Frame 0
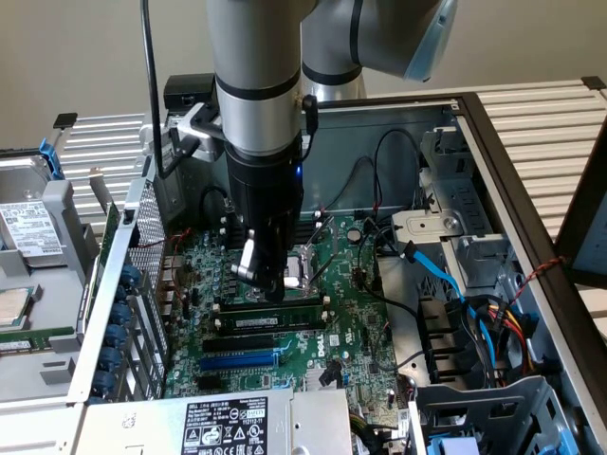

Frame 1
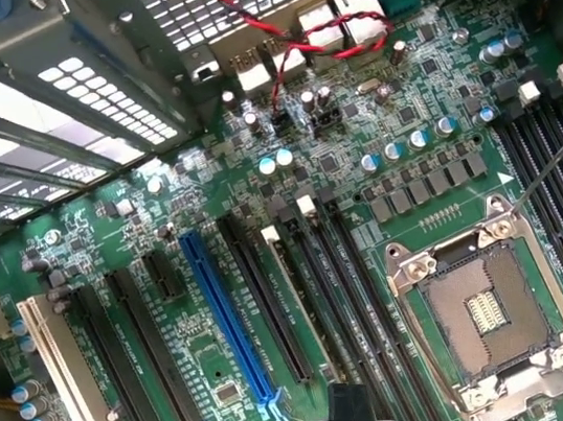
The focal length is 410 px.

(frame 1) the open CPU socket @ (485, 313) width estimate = 78 mm
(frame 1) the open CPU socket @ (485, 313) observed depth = 206 mm
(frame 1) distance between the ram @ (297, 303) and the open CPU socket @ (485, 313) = 94 mm
